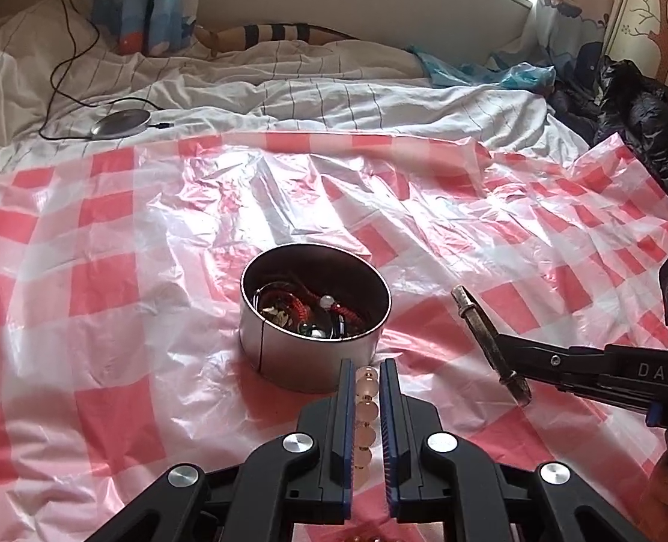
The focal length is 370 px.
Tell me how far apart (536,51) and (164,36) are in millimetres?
1229

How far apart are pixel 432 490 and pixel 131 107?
2.182 feet

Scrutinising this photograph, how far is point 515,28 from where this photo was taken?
1.060 m

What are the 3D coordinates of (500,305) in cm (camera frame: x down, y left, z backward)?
(3.1, -15.1, -31.3)

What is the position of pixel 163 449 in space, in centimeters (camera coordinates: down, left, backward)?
(10.0, 9.8, -17.7)

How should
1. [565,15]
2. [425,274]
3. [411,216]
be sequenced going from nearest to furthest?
1. [425,274]
2. [411,216]
3. [565,15]

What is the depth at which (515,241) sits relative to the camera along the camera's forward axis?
1.321 feet

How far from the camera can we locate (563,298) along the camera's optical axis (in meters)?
0.338

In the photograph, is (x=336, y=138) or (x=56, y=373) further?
(x=336, y=138)

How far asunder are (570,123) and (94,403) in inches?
47.19

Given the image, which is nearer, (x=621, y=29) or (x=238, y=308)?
(x=238, y=308)

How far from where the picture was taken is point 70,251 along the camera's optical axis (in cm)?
25.7

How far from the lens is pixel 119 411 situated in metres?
0.186

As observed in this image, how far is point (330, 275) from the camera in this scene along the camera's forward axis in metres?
0.282

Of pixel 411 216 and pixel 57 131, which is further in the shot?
pixel 57 131

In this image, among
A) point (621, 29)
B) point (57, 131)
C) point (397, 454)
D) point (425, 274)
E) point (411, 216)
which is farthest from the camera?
point (621, 29)

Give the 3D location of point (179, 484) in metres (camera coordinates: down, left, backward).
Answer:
(0.044, 0.033, -0.064)

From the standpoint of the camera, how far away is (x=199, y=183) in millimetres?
370

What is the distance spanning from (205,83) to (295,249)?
574 millimetres

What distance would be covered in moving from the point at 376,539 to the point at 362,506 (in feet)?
0.069

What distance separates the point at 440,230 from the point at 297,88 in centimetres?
45.6

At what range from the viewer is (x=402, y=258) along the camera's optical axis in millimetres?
328

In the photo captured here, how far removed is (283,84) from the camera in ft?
2.199
